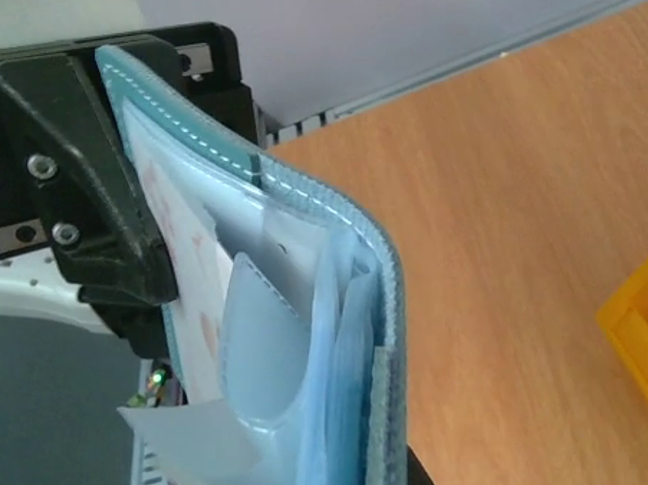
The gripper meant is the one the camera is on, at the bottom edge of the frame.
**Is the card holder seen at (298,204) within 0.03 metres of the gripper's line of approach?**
nope

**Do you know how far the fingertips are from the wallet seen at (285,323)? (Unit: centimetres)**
approx 3.1 centimetres

